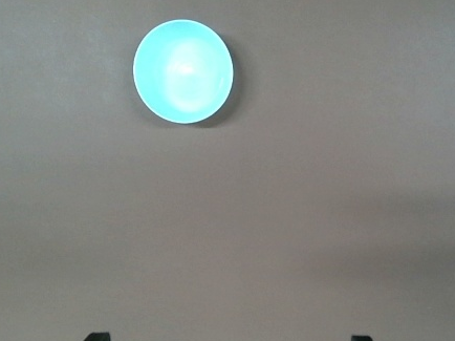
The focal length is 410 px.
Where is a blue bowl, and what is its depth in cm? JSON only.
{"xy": [182, 69], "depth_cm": 51.9}
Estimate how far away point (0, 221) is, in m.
0.564
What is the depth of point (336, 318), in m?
0.581
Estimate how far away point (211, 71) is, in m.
0.518
